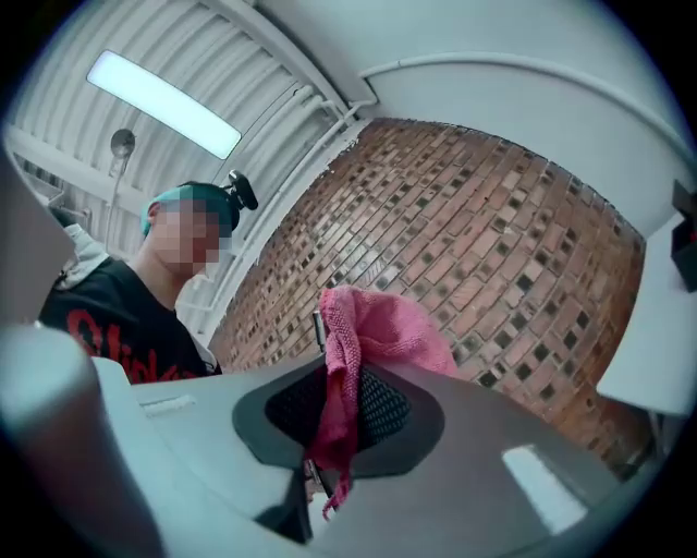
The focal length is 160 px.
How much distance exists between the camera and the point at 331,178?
104.2cm

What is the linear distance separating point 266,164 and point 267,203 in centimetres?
49.8

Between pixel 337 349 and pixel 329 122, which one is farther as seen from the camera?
pixel 329 122

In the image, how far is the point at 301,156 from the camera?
133.8 centimetres

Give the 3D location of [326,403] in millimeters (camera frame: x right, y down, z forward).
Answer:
(-14, 86, 90)

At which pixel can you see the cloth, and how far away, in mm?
(375, 334), 110 mm

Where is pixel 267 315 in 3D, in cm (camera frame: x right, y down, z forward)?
(-52.8, 28.4, 99.4)

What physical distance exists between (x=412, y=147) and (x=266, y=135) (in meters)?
1.000

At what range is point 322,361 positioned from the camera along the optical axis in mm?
92

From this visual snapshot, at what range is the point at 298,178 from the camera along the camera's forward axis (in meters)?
1.188

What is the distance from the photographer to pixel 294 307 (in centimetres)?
86.9

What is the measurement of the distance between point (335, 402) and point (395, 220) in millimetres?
698

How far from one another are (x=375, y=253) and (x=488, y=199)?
50.2 centimetres

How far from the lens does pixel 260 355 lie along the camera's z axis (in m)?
0.929

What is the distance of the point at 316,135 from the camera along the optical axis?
4.169 feet

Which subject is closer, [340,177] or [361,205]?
[361,205]

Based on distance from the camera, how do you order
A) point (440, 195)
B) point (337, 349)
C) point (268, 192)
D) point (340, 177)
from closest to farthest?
point (337, 349) → point (440, 195) → point (340, 177) → point (268, 192)

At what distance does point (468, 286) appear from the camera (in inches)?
18.06
